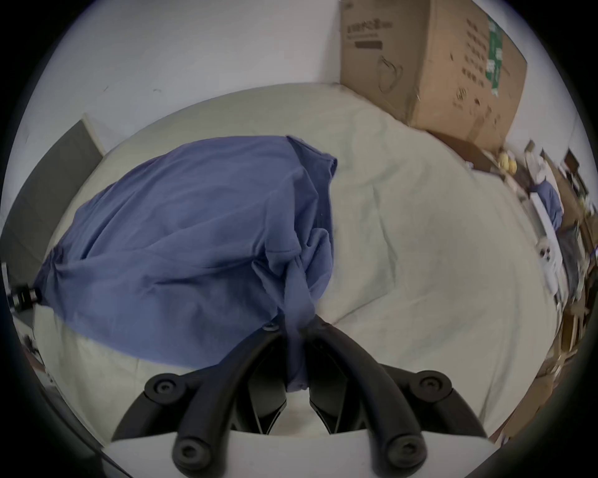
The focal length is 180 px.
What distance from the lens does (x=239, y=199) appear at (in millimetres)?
180

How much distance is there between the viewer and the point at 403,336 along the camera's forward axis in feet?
0.371

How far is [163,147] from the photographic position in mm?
315

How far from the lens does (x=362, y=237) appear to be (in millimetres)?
162

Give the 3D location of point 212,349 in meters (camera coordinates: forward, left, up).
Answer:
(0.112, 0.068, -0.087)

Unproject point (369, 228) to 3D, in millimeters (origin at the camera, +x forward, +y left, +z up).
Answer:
(166, -69, 11)

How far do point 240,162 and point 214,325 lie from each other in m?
0.190

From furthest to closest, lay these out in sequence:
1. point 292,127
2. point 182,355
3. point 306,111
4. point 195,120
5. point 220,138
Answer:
point 195,120 → point 306,111 → point 292,127 → point 220,138 → point 182,355

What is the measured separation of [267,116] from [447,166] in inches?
15.44

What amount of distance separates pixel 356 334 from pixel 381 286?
0.150ft

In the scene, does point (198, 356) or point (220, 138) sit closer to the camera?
point (198, 356)

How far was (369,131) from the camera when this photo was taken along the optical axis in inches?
11.15

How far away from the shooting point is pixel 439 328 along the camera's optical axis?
0.365 feet

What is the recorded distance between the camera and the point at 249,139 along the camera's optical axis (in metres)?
0.227

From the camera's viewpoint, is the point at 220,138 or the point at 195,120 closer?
the point at 220,138

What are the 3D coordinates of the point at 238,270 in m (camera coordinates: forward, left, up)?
(0.148, 0.053, -0.027)

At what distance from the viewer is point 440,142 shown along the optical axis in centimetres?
29.3

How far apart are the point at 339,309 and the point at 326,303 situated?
0.040 ft

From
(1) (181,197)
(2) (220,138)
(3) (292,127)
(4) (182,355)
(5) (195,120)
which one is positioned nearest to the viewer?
(4) (182,355)

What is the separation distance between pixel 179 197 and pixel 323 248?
182 mm

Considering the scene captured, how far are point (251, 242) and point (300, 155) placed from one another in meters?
0.132

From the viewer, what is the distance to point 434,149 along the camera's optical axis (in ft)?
0.865

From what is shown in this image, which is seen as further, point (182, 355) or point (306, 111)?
point (306, 111)
